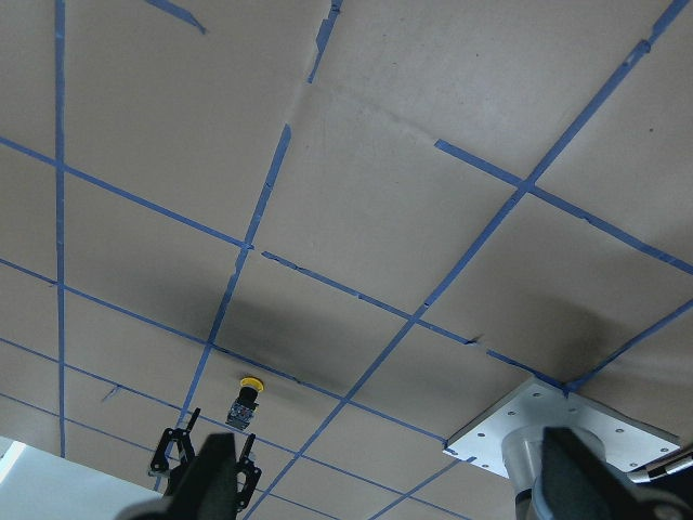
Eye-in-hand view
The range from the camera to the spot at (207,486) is 0.117 m.
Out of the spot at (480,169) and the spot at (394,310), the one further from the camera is the spot at (394,310).
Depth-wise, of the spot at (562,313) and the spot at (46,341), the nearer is the spot at (562,313).
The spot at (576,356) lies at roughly 0.662 m from the camera.
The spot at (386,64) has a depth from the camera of 0.452 m.
